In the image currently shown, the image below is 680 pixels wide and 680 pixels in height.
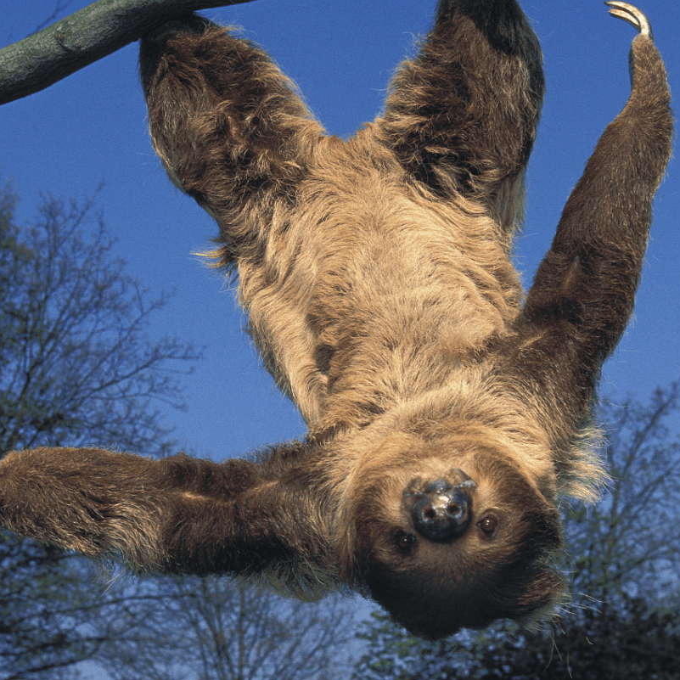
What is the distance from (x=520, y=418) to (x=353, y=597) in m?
1.06

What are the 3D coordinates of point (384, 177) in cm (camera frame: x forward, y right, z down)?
(447, 22, -80)

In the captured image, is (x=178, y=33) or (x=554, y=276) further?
(x=178, y=33)

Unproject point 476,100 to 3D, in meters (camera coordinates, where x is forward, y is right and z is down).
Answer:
(4.40, 0.67, -1.17)

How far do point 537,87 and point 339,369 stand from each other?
180 cm

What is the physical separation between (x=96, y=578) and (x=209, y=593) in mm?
10704

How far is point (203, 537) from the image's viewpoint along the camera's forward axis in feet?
12.3

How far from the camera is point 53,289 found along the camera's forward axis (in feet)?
50.6

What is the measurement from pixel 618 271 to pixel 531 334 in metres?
0.43

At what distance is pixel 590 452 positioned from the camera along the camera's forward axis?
3923 millimetres

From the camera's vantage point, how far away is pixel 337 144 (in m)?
4.62

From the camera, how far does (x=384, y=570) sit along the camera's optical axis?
338 cm

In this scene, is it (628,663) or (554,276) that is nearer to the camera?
(554,276)

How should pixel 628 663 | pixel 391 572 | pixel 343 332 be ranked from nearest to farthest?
pixel 391 572, pixel 343 332, pixel 628 663

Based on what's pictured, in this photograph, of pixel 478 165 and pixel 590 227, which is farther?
pixel 478 165

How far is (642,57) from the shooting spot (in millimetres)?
3757

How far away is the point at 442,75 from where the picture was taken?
4449 mm

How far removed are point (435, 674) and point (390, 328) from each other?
30.7 ft

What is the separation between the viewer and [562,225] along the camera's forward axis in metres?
3.62

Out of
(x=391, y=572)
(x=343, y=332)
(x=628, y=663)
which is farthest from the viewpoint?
(x=628, y=663)

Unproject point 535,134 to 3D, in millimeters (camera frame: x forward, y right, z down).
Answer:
(4512, 978, -1029)

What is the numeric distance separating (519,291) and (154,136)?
2.04 m

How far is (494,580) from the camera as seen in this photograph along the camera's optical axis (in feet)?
11.0
